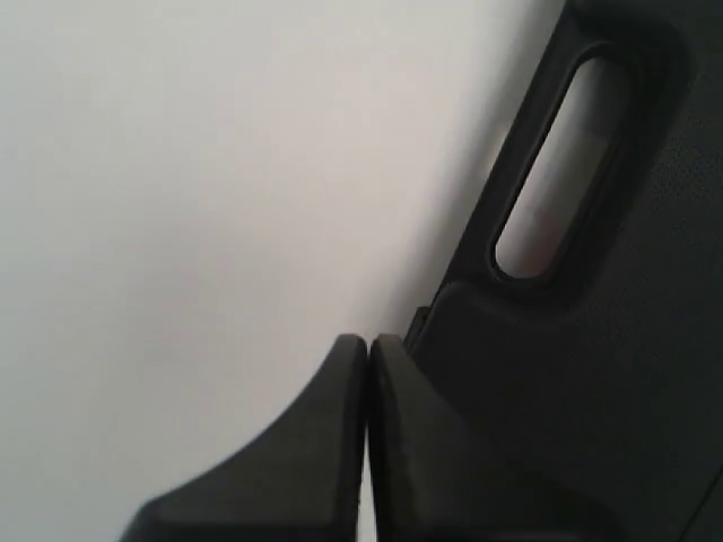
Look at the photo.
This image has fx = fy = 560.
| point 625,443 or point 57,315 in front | Point 625,443. |
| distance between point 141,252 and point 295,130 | 106 millimetres. |
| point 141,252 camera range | 296 millimetres. |
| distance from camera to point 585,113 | 241 millimetres. |
